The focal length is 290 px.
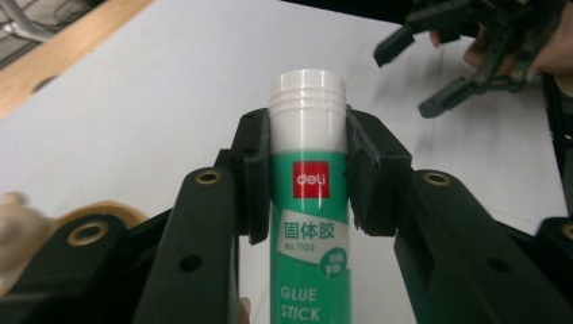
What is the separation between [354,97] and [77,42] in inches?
14.64

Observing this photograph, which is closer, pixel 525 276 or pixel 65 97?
pixel 525 276

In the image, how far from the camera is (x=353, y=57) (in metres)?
0.351

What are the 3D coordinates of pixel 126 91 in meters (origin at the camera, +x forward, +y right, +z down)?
(0.305, -0.168, -0.075)

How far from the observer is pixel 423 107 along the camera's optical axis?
240 mm

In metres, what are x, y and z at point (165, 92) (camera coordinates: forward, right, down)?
(0.305, -0.126, -0.073)

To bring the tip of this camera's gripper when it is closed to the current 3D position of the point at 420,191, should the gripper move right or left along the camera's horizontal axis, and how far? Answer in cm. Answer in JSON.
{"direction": "right", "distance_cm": 2.6}

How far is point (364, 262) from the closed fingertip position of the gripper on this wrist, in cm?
13.4

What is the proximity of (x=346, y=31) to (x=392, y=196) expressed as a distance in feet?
1.193

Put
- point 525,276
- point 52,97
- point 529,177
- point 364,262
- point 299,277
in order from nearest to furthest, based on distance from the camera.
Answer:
1. point 525,276
2. point 299,277
3. point 364,262
4. point 529,177
5. point 52,97

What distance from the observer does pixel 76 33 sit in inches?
15.86

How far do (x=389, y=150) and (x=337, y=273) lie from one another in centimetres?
3.4

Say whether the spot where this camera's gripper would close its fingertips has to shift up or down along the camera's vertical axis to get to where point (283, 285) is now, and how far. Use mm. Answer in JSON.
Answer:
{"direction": "down", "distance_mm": 36}

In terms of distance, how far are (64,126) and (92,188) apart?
8.6 centimetres

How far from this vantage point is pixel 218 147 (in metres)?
0.264

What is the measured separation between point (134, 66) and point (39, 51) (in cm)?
15.9

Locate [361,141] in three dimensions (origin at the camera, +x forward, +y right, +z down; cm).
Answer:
(7.9, 2.0, -0.6)

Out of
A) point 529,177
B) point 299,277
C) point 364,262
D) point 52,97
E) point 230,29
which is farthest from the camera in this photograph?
point 230,29

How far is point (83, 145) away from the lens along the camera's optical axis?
0.859 feet

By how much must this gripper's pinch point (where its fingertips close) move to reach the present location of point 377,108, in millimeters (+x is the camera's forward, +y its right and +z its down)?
(192, 88, -50)

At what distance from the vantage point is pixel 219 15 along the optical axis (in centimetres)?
40.2

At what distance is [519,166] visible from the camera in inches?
10.23

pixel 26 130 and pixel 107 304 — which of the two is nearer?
pixel 107 304

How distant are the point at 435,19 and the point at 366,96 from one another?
9.1 centimetres

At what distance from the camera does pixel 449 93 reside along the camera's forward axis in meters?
0.233

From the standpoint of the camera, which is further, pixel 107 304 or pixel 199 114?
pixel 199 114

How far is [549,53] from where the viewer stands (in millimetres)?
250
